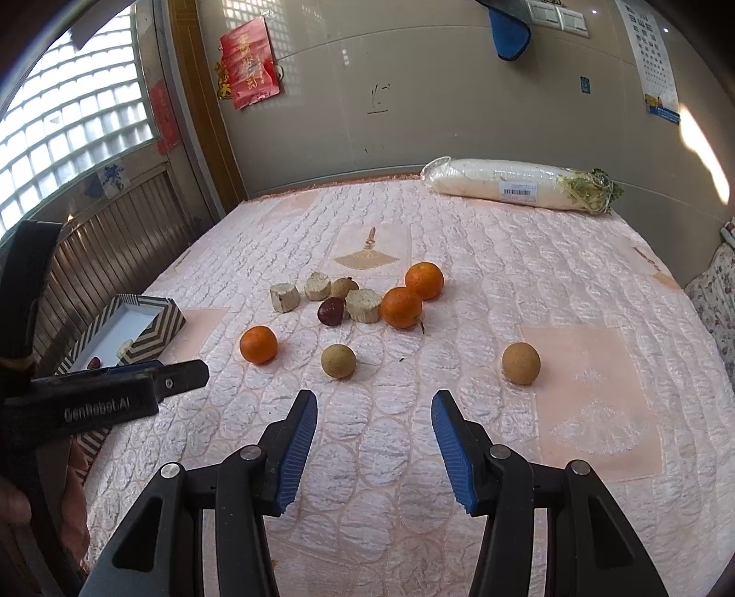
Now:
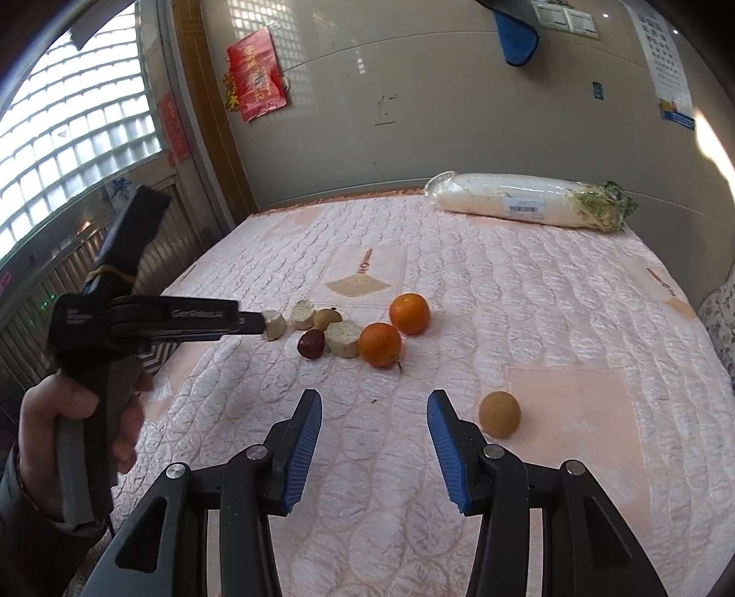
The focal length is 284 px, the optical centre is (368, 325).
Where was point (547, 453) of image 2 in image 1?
[565, 397]
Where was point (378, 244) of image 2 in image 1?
[381, 224]
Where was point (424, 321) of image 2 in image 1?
[439, 287]
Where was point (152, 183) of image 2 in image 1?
[143, 170]
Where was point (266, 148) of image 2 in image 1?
[258, 135]
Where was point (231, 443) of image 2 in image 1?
[254, 413]
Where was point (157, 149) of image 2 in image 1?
[149, 137]
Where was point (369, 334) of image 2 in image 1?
[393, 297]
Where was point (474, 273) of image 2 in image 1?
[476, 247]
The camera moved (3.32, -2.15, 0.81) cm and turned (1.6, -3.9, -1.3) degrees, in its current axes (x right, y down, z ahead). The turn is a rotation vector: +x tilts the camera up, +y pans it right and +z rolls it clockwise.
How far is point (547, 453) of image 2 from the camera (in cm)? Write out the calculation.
Same point in image 1: (565, 397)
Lens distortion: too large to triangulate
Estimated depth ≈ 13.3 cm
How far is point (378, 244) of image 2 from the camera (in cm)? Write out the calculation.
Same point in image 1: (381, 224)
Lens distortion: small
With the camera's turn undone = (381, 224) rotated by (-1.6, 3.9, 1.3) degrees = (402, 233)
Parallax in x = 402 − 378 = 24 px
Pixels from centre = 402 − 368 = 34 px
Depth = (focal length × move right − pixels from centre × move ahead) ÷ parallax = (284 × 3.32 − 34 × 0.81) ÷ 24 = (942.88 − 27.54) ÷ 24 = 915.34 ÷ 24 = 38.1 cm
